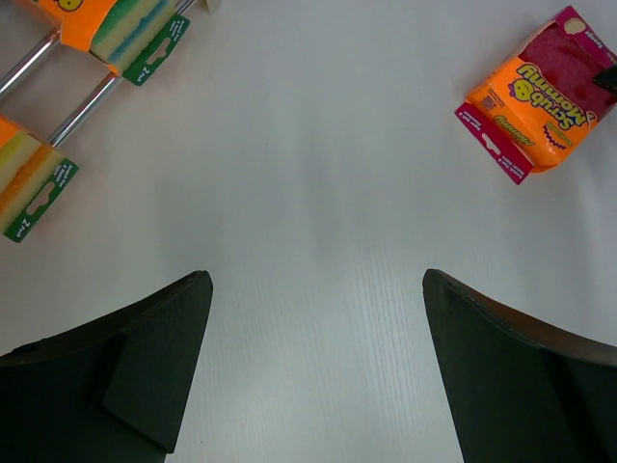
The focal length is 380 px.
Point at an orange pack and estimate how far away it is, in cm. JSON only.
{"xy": [534, 110], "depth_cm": 34.8}
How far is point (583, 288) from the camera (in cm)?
38.7
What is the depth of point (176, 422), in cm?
11.6
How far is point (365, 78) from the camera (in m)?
0.366
